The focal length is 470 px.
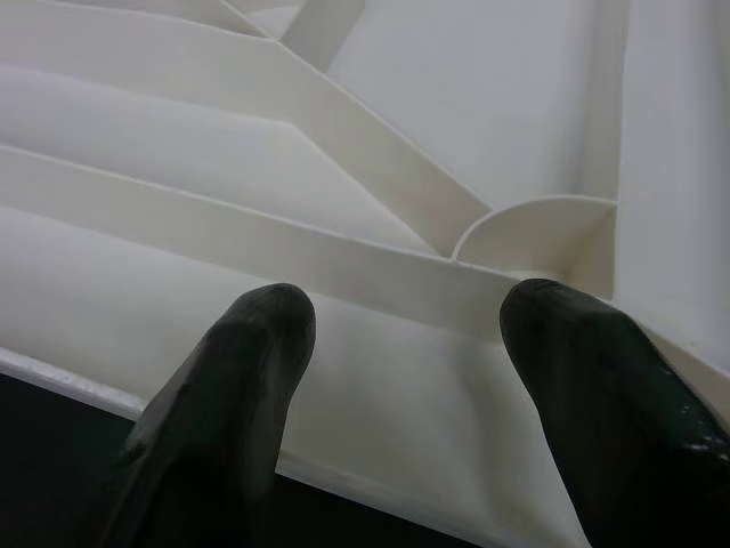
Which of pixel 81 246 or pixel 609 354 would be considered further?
pixel 81 246

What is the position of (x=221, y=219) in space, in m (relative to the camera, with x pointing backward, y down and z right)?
(-0.134, -0.016, -0.042)

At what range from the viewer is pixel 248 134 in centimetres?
17.6

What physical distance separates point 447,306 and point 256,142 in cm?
10.0

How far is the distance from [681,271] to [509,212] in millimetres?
53

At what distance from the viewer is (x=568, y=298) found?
8.1 centimetres

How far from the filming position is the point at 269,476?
0.075 metres

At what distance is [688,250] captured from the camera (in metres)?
0.132

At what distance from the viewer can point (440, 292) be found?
0.389ft

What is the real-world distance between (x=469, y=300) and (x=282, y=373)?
0.180ft

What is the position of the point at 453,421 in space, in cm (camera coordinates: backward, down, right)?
(-11.3, 3.6, 2.1)

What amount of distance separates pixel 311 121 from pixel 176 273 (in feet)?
0.236

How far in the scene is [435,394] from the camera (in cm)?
11.8

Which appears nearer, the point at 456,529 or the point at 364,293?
the point at 456,529

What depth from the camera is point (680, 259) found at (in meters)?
0.130

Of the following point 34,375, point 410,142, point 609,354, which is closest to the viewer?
point 609,354

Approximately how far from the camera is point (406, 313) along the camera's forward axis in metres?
0.129

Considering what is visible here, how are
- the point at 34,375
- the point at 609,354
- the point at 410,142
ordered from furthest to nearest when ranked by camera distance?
the point at 410,142 > the point at 34,375 > the point at 609,354

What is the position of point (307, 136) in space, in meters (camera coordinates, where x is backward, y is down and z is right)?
(-0.171, -0.051, -0.023)

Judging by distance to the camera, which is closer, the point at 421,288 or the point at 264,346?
the point at 264,346

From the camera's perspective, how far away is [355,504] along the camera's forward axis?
0.340 ft

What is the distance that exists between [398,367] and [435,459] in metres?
0.025
